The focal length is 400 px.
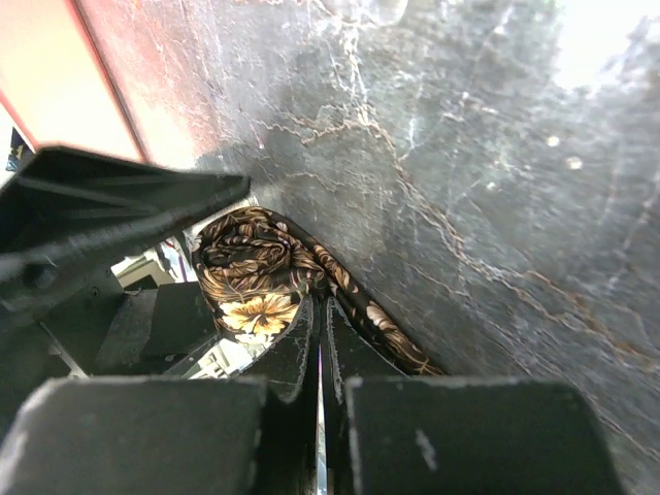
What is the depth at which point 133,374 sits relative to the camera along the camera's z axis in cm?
17.4

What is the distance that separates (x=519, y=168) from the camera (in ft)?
0.198

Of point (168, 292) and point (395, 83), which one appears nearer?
point (395, 83)

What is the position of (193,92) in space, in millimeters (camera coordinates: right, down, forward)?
(-58, -67, 173)

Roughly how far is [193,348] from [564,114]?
172mm

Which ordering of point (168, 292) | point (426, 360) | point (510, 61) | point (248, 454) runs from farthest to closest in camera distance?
point (168, 292)
point (426, 360)
point (510, 61)
point (248, 454)

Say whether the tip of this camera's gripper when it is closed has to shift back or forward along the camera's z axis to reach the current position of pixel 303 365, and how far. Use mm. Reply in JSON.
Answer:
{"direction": "back", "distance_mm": 66}

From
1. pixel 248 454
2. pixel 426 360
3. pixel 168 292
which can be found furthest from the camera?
pixel 168 292

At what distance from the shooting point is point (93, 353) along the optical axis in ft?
0.590

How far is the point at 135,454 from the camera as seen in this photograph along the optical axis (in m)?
0.030

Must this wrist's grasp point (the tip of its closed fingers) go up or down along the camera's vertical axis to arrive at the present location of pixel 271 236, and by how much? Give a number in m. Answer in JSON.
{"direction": "up", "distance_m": 0.025}

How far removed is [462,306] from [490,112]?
4.5 cm

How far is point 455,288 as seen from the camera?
0.291 feet

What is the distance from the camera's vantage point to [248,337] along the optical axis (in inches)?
5.87

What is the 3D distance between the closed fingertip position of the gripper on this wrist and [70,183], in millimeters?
114

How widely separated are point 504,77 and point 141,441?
59mm

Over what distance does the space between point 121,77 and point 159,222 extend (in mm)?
229

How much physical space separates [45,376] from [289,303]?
3.97 inches

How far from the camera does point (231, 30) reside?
11.5cm

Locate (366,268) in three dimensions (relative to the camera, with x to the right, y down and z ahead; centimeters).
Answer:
(1.2, 0.6, 12.0)

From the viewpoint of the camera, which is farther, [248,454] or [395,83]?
[395,83]

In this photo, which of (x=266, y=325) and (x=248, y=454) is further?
(x=266, y=325)

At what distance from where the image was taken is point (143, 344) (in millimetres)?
185

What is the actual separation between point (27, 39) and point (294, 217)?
30.2 centimetres

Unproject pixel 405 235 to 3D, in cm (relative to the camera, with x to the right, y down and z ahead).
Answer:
(1.8, -0.3, 9.4)

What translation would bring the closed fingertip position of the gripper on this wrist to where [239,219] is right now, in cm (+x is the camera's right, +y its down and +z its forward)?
(-3.2, -3.2, 0.5)

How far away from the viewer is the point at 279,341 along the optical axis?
0.098 metres
